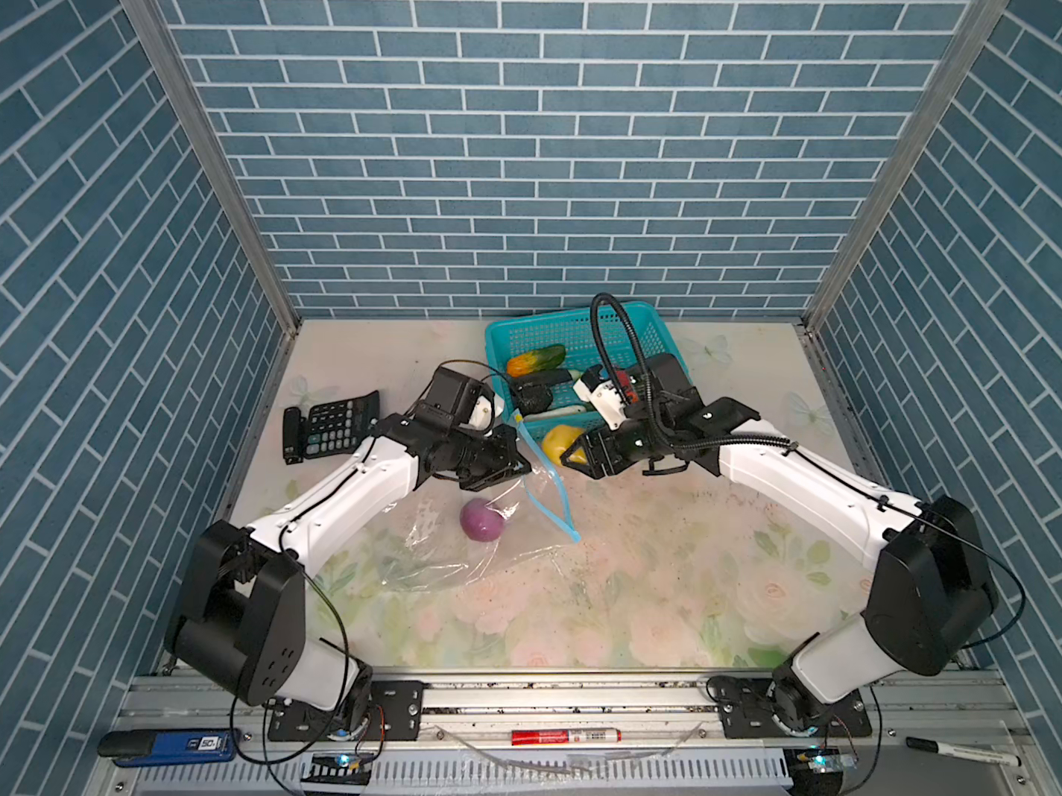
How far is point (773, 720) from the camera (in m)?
0.743
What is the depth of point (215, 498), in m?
0.996
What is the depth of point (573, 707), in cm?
76.6
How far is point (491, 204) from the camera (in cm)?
104.1
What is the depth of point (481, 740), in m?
0.739
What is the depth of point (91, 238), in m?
0.701
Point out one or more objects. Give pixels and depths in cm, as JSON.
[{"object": "aluminium base rail", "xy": [939, 741], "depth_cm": 72.2}, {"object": "blue black handheld device", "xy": [220, 746], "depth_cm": 70.3}, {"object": "black desk calculator", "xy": [323, 418], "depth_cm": 104.8}]
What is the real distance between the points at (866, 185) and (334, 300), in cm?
109.9
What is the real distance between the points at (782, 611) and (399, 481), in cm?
63.8
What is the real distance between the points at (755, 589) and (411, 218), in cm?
89.2
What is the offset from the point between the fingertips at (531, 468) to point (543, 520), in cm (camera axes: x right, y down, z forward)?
1.9, 7.5, -1.8
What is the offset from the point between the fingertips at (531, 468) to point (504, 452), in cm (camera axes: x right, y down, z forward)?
-3.6, -3.9, -9.2
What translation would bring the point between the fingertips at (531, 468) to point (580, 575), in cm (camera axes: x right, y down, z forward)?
8.0, 17.8, 3.9
